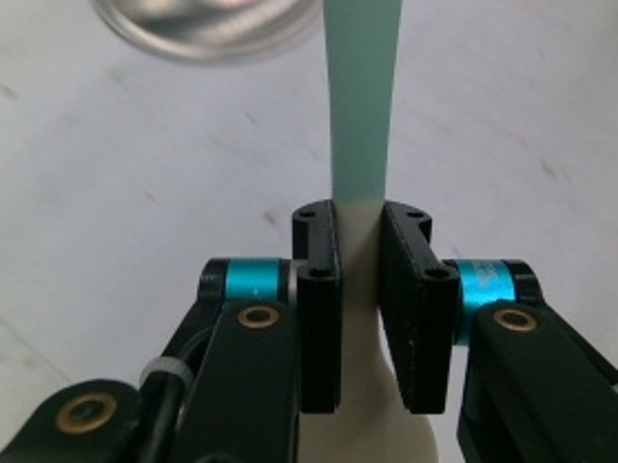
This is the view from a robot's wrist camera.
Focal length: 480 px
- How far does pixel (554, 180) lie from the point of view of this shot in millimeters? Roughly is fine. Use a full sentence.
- The picture puts pixel (554, 180) at a depth of 246 mm.
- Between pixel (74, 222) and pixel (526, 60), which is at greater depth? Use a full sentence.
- In this photo, of pixel (74, 222) and pixel (526, 60), the more distant one is pixel (526, 60).
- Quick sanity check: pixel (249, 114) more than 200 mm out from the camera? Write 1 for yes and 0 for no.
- 1
